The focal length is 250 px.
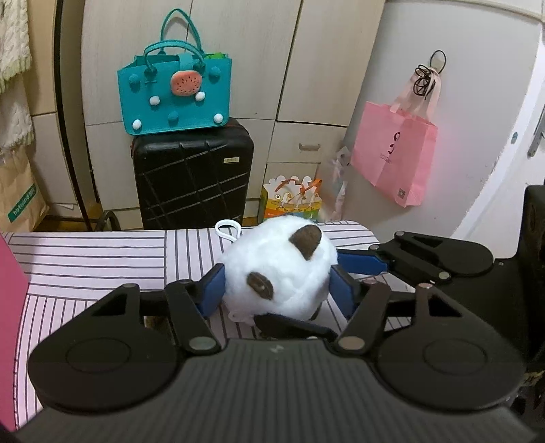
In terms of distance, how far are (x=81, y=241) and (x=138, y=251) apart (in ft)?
0.201

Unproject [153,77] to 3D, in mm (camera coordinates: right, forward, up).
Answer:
(-297, 510, 325)

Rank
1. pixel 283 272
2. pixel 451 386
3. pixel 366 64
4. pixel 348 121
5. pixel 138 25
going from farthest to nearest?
pixel 348 121 → pixel 366 64 → pixel 138 25 → pixel 283 272 → pixel 451 386

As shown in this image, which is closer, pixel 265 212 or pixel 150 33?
pixel 150 33

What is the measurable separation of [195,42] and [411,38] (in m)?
0.733

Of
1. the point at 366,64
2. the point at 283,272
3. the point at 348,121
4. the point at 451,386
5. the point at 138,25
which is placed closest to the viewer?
the point at 451,386

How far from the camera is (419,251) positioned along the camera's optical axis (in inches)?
6.33

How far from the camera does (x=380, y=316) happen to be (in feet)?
0.239

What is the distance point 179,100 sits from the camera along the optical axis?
0.580 meters

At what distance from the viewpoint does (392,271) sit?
165 mm

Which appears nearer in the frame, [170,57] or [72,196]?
[170,57]

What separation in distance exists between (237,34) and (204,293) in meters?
0.803

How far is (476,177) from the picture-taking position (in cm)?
50.3

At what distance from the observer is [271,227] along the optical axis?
155mm

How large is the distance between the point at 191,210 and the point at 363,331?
2.447 feet

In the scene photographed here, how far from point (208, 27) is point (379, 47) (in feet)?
2.175

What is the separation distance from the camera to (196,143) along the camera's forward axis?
63.7 cm

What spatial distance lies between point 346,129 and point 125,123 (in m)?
0.863

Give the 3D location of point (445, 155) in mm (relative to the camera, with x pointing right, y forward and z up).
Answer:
(484, 594, 154)

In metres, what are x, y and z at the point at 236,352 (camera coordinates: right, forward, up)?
(-0.009, 0.054, -0.034)

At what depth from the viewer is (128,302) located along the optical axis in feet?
0.256

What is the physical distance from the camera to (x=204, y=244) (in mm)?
217

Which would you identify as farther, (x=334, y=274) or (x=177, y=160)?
(x=177, y=160)
